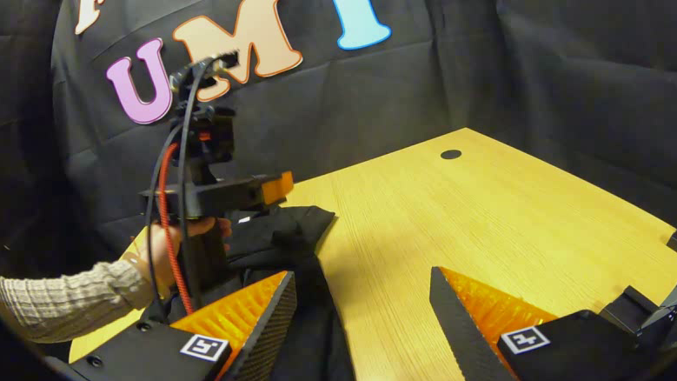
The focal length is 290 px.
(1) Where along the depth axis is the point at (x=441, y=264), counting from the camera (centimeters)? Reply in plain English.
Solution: Relative to the camera, the point at (x=441, y=264) sits at a depth of 36.2 centimeters.
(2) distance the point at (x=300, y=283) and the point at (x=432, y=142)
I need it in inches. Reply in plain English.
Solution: Between the point at (x=300, y=283) and the point at (x=432, y=142), the distance is 24.0 inches.
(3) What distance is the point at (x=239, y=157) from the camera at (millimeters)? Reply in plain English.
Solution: The point at (x=239, y=157) lies at roughly 866 millimeters from the camera.
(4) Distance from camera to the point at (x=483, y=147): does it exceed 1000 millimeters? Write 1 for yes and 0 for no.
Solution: 0
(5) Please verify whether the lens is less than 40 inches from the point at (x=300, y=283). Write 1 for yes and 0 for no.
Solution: 1
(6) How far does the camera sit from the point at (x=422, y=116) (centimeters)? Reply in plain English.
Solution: From the lens, the point at (x=422, y=116) is about 81.2 centimeters away.
